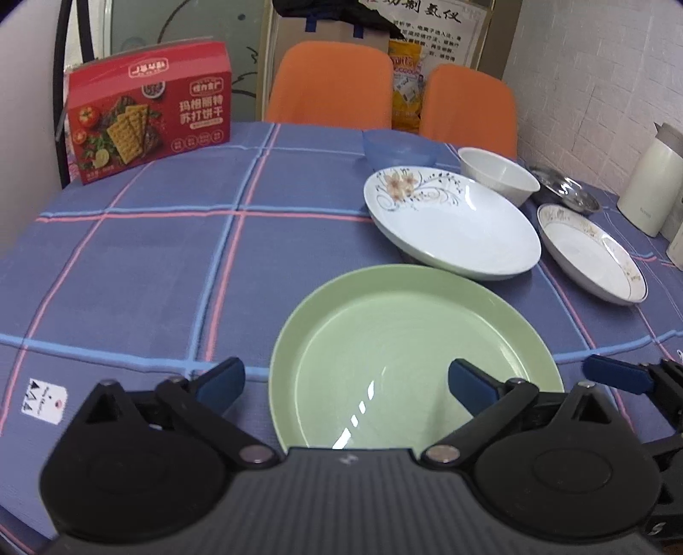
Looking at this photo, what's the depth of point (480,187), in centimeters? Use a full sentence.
Measured from the camera, point (480,187) is 33.3cm away.
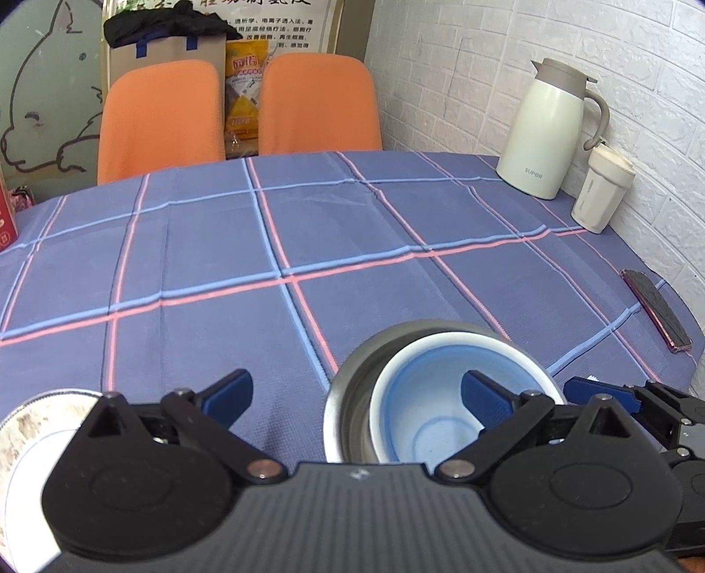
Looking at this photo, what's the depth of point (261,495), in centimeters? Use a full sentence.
Measured from the camera, point (261,495) is 5.1cm away.
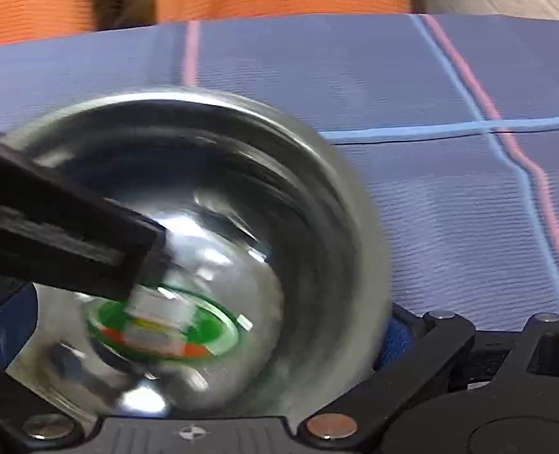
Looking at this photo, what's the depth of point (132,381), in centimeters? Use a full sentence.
Measured from the camera, point (132,381) is 13.5cm away.
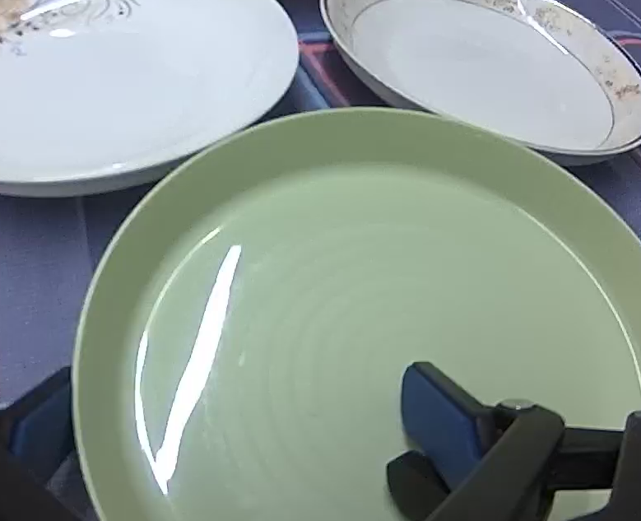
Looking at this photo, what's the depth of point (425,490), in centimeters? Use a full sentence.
Measured from the camera, point (425,490) is 13.5cm away.
